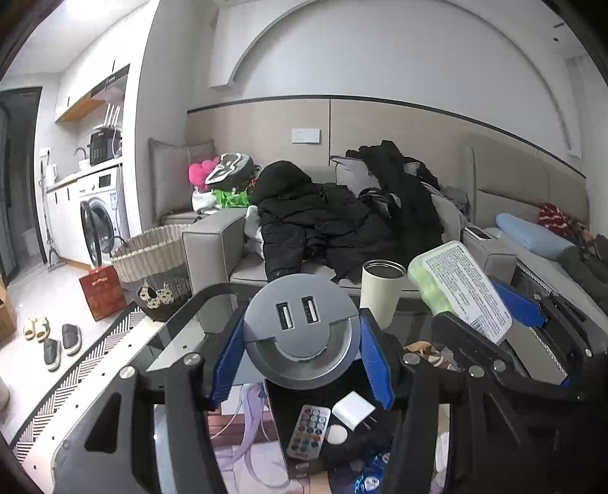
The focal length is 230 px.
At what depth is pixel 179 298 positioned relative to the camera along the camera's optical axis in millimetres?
1049

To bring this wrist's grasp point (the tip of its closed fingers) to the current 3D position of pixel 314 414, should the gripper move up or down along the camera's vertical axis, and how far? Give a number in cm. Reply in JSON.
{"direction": "down", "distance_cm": 17.9}

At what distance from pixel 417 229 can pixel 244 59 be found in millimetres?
1572

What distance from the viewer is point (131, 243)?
3.388 feet

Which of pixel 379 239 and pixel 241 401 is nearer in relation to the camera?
pixel 241 401

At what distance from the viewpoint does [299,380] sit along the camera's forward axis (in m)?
0.098

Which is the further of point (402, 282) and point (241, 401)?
point (402, 282)

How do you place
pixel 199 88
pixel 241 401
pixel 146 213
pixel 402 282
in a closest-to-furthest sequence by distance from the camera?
pixel 241 401, pixel 402 282, pixel 146 213, pixel 199 88

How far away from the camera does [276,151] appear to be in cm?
136.7

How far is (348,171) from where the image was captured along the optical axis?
1.072m

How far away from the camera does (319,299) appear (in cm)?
11.3

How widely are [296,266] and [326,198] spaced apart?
0.423 meters

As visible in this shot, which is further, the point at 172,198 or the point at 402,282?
the point at 172,198

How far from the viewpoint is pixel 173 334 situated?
412mm

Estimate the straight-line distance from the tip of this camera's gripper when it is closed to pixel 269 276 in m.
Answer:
0.677

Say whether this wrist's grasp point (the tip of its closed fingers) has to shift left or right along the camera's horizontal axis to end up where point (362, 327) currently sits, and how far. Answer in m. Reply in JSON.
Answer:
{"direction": "right", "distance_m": 0.030}

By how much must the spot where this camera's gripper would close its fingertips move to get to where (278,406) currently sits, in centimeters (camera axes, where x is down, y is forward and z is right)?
(17.1, 13.2, -3.2)

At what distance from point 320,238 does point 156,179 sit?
1008mm

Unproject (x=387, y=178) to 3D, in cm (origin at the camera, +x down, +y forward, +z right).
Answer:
(-31.4, 90.1, 35.5)

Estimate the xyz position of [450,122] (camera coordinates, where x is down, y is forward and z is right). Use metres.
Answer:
(-0.848, 1.120, 0.968)

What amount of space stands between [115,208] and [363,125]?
1595 mm

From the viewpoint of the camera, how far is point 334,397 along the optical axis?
0.929 feet

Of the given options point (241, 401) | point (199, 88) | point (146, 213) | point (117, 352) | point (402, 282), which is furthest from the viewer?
point (199, 88)

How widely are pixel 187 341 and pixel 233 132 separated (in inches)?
54.53

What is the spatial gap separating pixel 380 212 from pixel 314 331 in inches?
33.18

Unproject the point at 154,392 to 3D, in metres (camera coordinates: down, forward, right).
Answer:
(0.051, 0.061, -0.054)

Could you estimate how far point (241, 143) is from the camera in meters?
1.377
